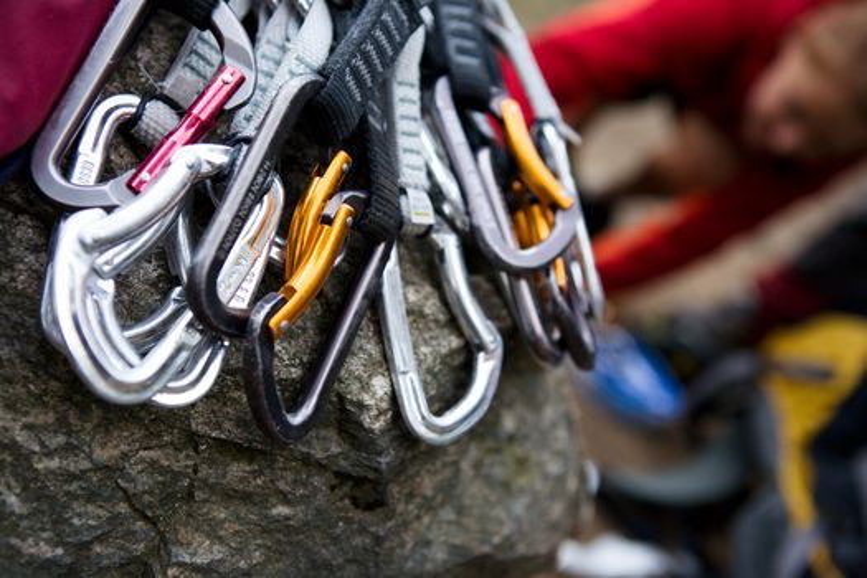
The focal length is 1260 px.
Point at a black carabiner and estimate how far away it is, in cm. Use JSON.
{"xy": [324, 364], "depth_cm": 48.9}
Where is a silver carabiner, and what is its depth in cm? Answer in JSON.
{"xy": [98, 291], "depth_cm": 43.1}
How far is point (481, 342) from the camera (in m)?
0.550
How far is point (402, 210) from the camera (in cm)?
51.3
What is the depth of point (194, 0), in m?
0.468
